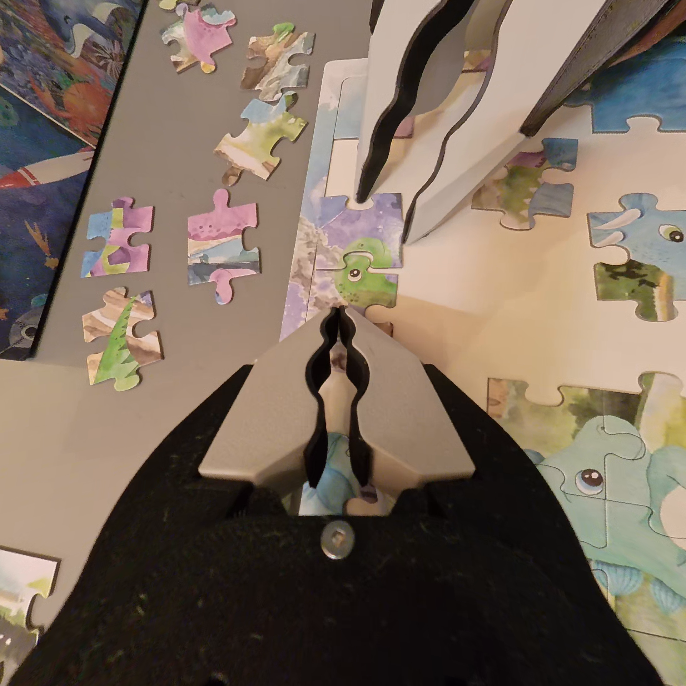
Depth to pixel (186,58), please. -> Looks like 20.7 cm.
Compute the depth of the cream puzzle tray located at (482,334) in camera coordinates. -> It's about 14.2 cm away.
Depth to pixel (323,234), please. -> Pixel (323,234) sits about 16.5 cm away.
